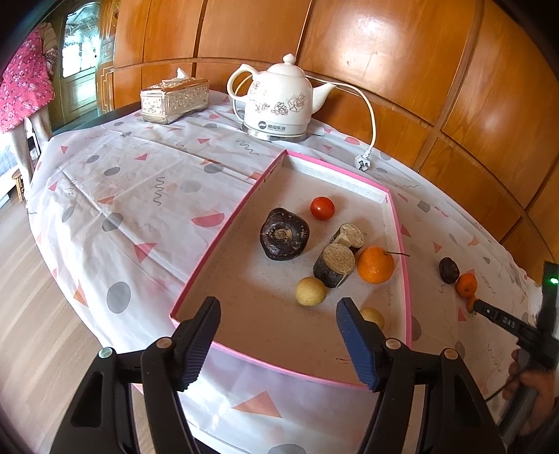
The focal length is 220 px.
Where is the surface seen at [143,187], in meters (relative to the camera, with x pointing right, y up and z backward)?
(-0.187, 0.079, -0.250)

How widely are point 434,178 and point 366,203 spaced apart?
0.303 metres

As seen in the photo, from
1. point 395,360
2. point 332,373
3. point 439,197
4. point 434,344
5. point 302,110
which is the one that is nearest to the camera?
point 395,360

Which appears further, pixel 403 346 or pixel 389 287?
pixel 389 287

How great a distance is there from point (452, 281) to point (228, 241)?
324 mm

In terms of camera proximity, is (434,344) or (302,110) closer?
(434,344)

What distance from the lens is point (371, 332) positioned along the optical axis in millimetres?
82

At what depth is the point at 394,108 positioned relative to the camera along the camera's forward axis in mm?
377

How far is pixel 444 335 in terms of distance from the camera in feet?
0.615

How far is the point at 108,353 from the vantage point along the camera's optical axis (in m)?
0.059

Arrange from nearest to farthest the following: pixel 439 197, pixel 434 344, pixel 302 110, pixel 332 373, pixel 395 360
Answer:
pixel 395 360 < pixel 332 373 < pixel 434 344 < pixel 302 110 < pixel 439 197

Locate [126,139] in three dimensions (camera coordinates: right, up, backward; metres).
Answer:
(-0.330, 0.227, -0.344)

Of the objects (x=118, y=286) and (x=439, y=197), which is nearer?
(x=118, y=286)

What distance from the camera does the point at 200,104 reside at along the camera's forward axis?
18.68 inches

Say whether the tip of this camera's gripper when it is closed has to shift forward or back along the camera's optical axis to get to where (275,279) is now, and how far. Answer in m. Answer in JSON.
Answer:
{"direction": "forward", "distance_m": 0.063}

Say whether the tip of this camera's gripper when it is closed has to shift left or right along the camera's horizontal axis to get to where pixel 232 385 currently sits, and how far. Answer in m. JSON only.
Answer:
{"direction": "left", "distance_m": 0.032}

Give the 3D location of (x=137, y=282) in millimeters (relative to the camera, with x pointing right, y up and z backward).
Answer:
(-127, -36, -163)

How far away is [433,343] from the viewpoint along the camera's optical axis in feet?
0.584

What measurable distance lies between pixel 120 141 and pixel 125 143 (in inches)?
1.22

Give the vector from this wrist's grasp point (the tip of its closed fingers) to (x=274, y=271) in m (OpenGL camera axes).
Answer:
(-0.003, 0.009, -0.069)

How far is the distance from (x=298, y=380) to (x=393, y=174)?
47.1 cm

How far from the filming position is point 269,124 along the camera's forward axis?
386 mm

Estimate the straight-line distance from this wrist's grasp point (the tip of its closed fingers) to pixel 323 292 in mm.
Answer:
58

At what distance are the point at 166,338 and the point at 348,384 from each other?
0.381 ft

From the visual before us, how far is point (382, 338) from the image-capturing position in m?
0.077

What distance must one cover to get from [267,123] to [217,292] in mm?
355

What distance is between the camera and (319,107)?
391 millimetres
